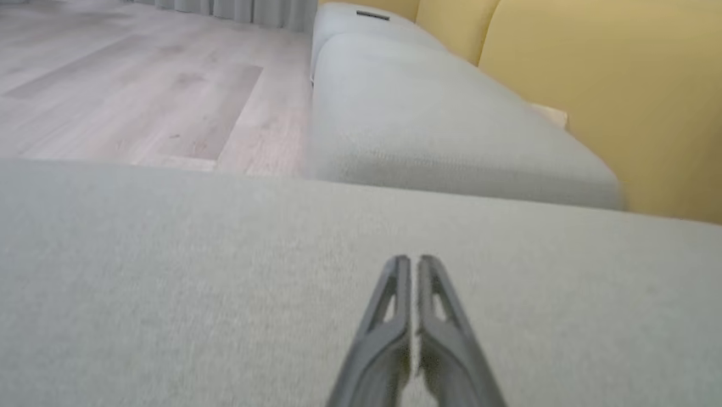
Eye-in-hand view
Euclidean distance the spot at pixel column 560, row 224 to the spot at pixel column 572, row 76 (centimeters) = 75.7
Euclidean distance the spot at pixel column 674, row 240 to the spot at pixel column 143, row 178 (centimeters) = 57.0
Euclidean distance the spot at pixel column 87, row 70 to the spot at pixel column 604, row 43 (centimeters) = 190.9
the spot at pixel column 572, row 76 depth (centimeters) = 101.5
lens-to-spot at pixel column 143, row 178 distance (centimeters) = 40.7
